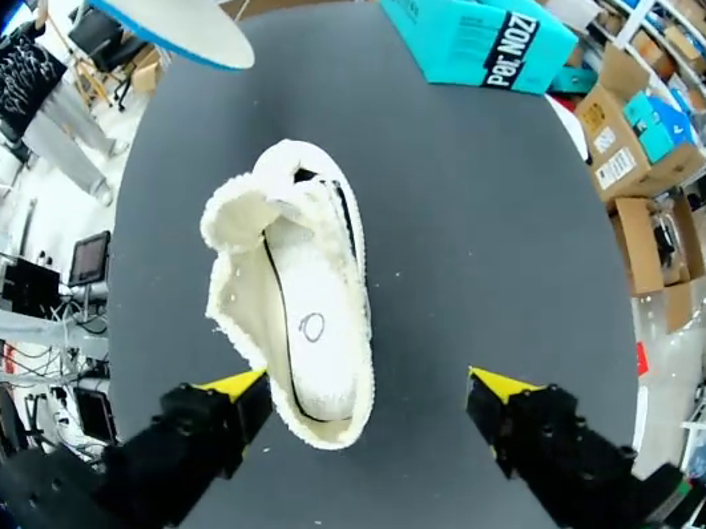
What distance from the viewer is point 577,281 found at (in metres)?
0.25

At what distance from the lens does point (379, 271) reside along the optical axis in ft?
0.83

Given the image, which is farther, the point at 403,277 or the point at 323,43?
the point at 323,43

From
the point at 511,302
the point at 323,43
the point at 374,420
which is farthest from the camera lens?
the point at 323,43

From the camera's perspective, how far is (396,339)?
0.777ft

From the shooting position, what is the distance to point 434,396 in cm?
22.3

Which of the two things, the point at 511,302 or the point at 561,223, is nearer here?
the point at 511,302

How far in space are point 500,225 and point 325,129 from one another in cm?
22.6

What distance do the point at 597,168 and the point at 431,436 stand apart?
129.6 centimetres

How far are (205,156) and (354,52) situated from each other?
0.908ft

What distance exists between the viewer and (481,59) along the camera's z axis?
0.889 feet

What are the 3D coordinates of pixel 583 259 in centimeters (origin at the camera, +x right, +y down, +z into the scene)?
(27.9, -0.6, 25.5)

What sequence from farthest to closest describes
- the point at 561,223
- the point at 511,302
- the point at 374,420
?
the point at 561,223 > the point at 511,302 > the point at 374,420

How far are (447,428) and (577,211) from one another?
30.8 cm

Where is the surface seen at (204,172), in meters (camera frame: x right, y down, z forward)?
(-0.181, -0.111, 0.290)

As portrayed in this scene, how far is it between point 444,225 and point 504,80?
10.86 inches

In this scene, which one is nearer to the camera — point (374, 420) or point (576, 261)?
point (374, 420)

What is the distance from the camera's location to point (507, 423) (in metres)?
0.06

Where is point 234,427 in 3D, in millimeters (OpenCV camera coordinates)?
(-37, 50, 70)

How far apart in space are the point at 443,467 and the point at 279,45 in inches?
24.83

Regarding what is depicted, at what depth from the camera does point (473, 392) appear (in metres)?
0.09

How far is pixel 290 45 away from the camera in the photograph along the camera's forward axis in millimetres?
360

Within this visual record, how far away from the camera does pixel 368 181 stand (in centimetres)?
27.9
